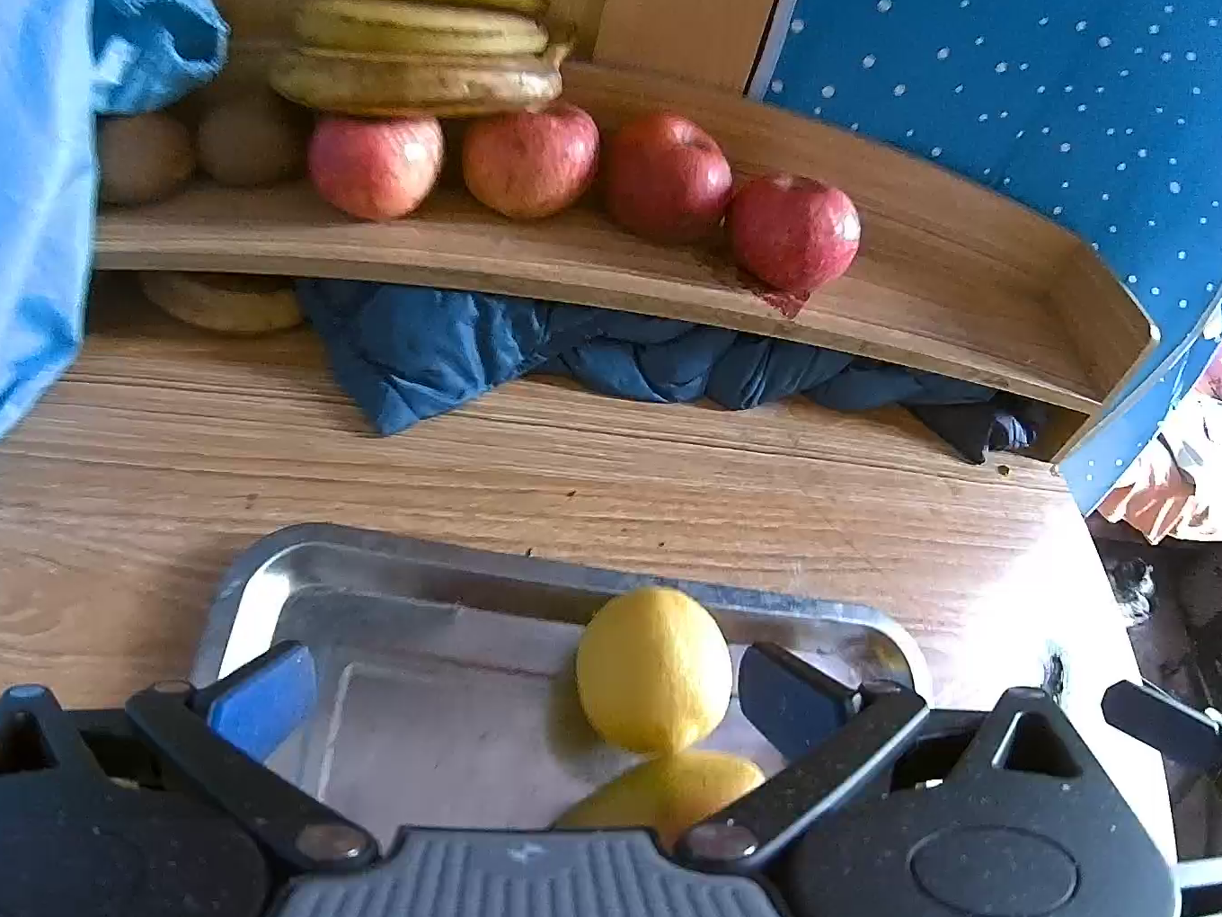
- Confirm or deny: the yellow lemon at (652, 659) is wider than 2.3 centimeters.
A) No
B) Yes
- B)
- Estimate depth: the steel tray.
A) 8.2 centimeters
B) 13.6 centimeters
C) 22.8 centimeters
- C)
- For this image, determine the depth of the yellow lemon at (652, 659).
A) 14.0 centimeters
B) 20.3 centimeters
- B)
